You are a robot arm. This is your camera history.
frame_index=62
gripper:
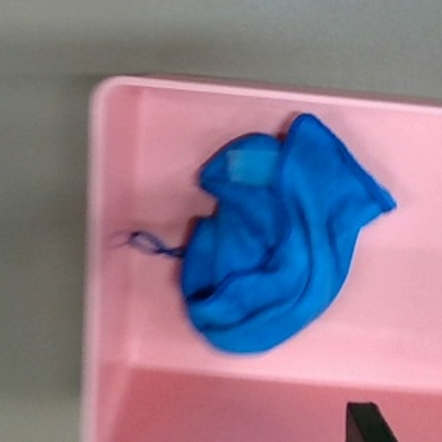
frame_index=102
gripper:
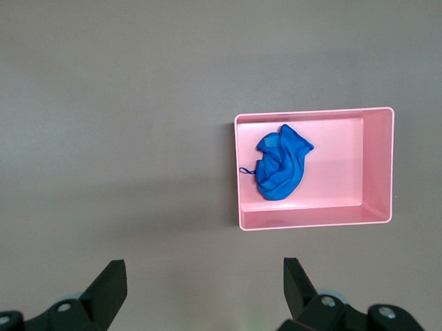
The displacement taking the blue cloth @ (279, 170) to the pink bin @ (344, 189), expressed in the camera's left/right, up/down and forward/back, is 16.4 cm right, 4.6 cm down and 3.3 cm forward.
